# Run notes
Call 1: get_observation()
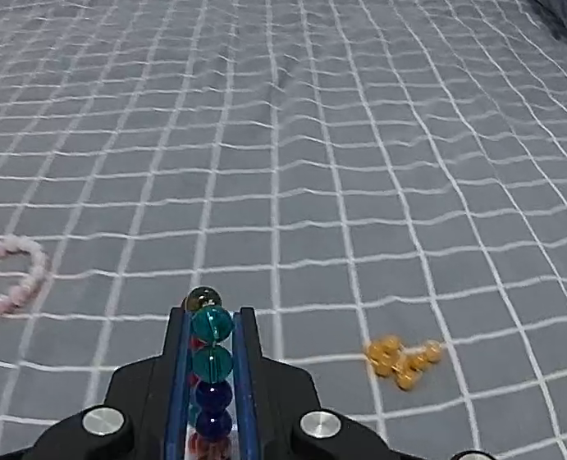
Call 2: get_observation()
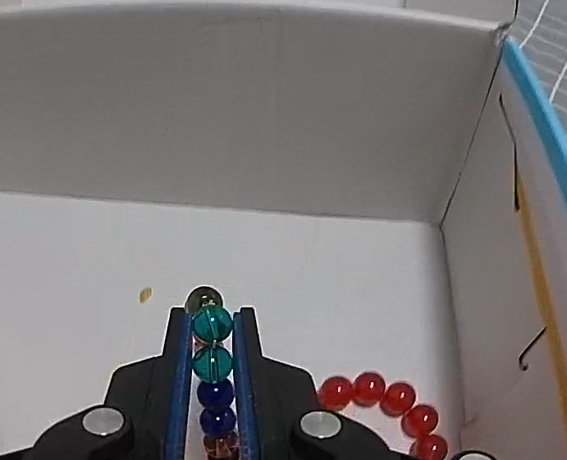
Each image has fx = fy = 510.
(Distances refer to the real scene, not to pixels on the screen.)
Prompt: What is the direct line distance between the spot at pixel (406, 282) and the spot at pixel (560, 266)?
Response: approximately 4.5 inches

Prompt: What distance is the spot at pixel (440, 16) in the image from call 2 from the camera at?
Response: approximately 7.2 inches

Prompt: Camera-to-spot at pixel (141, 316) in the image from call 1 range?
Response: approximately 11.4 inches

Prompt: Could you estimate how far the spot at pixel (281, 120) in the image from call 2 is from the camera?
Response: approximately 8.8 inches

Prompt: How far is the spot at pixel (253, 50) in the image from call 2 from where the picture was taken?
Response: approximately 7.7 inches

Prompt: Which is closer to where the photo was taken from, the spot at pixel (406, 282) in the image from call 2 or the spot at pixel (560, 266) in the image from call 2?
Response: the spot at pixel (560, 266) in the image from call 2

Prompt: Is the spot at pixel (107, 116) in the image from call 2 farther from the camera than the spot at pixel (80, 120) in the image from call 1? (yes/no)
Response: no

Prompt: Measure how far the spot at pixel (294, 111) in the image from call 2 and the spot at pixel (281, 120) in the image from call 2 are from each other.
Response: approximately 0.3 inches

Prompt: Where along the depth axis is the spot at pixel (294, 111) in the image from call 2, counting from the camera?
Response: approximately 8.6 inches

